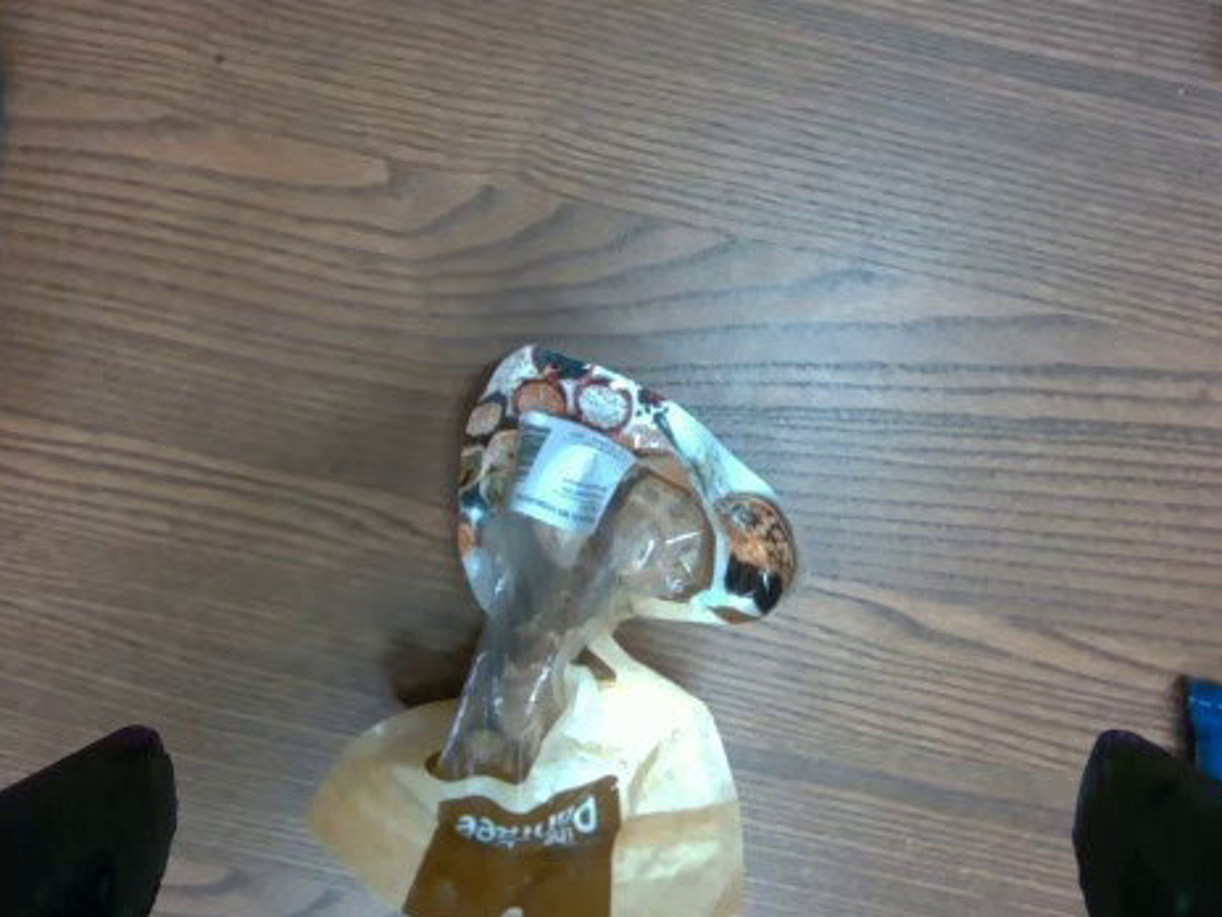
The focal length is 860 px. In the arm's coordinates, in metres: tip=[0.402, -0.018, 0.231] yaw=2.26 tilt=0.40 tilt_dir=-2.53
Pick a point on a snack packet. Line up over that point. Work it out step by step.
Snack packet: at (522, 807)
Where the gripper would land: (591, 545)
Gap right in the image ≈ -0.023 m
Gap up in the image ≈ -0.090 m
Image right, in the arm's axes = (cos(yaw), sin(yaw)) = (cos(2.26), sin(2.26)) = (-0.636, 0.772)
Image up, in the arm's axes = (-sin(yaw), cos(yaw)) = (-0.772, -0.636)
Move = gap right × image right + gap up × image up = -0.023 × (-0.636, 0.772) + (-0.090) × (-0.772, -0.636) = (0.084, 0.039) m
New position = tip + move = (0.402, -0.018) + (0.084, 0.039) = (0.486, 0.021) m
Distance to move = √(0.084² + 0.039²) = 0.093 m
Lined up before the move (within 0.02 m)? 0.093 ≥ 0.02, so no
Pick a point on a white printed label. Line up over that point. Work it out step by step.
White printed label: at (570, 470)
Where the gripper would land: (591, 545)
Gap right in the image ≈ -0.007 m
Gap up in the image ≈ 0.024 m
Image right, in the arm's axes = (cos(yaw), sin(yaw)) = (cos(2.26), sin(2.26)) = (-0.636, 0.772)
Image up, in the arm's axes = (-sin(yaw), cos(yaw)) = (-0.772, -0.636)
Move = gap right × image right + gap up × image up = -0.007 × (-0.636, 0.772) + 0.024 × (-0.772, -0.636) = (-0.014, -0.021) m
New position = tip + move = (0.402, -0.018) + (-0.014, -0.021) = (0.388, -0.039) m
Distance to move = √((-0.014)² + (-0.021)²) = 0.025 m
Lined up before the move (within 0.02 m)? 0.025 ≥ 0.02, so no
